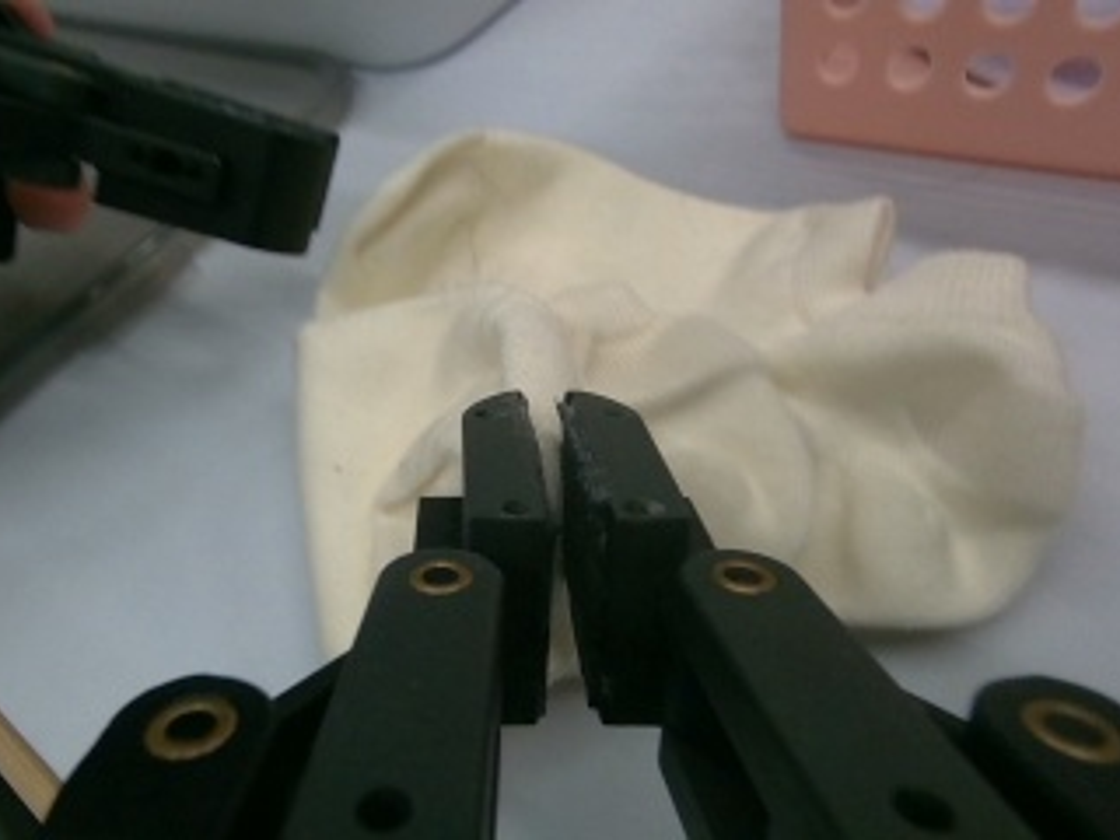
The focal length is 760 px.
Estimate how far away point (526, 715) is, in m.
0.08
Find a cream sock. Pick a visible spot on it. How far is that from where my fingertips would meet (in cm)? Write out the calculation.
Where the fingertips would meet: pixel (544, 464), depth ~ 11.2 cm
Cream sock: pixel (726, 400), depth ~ 10.4 cm
Forward = object depth - fingertip depth = 10.4 - 11.2 = -0.8 cm
Right of the fingertips ~ 2.4 cm
Down from the fingertips ~ -0.9 cm
Distance = sqrt(forward**2 + right**2 + down**2) = sqrt((-0.8)**2 + 2.4**2 + (-0.9)**2) = 2.7 cm
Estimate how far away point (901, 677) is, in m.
0.09
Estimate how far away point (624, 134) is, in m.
0.21
